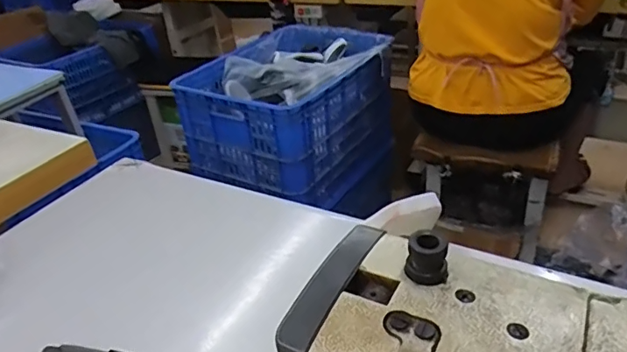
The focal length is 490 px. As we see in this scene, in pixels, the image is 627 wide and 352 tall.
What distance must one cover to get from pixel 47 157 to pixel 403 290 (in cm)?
68.2

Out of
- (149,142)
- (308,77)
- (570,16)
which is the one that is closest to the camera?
(570,16)

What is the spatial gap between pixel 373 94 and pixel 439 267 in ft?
4.418

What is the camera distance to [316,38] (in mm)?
1707

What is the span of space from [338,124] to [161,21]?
1.368 m

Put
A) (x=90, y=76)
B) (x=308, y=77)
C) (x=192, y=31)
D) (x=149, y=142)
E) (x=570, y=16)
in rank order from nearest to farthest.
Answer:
(x=570, y=16), (x=308, y=77), (x=90, y=76), (x=149, y=142), (x=192, y=31)

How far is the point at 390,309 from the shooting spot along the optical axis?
0.619 feet

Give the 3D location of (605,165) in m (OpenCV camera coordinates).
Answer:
(1.289, -0.048, 2.158)

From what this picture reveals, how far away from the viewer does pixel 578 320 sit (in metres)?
0.178

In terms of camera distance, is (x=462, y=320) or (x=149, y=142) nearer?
(x=462, y=320)

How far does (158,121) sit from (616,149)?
199.0 centimetres

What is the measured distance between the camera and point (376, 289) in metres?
0.205

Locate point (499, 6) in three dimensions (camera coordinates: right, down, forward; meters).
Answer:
(0.426, -0.388, 1.119)

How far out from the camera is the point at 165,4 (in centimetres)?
230.9

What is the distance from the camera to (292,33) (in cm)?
182.4

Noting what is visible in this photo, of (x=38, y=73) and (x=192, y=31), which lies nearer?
(x=38, y=73)

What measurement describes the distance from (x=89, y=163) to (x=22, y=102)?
44.6 centimetres

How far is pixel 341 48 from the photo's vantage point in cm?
163.1

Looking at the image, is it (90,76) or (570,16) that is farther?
(90,76)

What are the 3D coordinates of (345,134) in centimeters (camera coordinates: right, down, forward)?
(9.4, -12.2, 143.1)

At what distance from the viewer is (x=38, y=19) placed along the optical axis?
2409 millimetres

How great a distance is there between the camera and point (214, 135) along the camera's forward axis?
1322mm

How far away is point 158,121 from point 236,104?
0.949 metres
